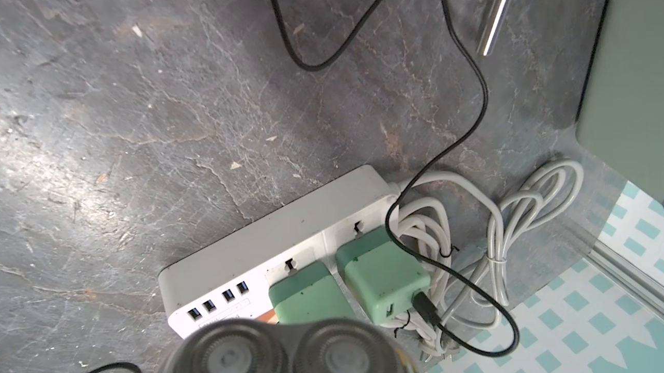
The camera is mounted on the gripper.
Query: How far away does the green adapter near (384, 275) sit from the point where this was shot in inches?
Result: Roughly 8.1 in.
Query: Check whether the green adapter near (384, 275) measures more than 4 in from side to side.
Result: no
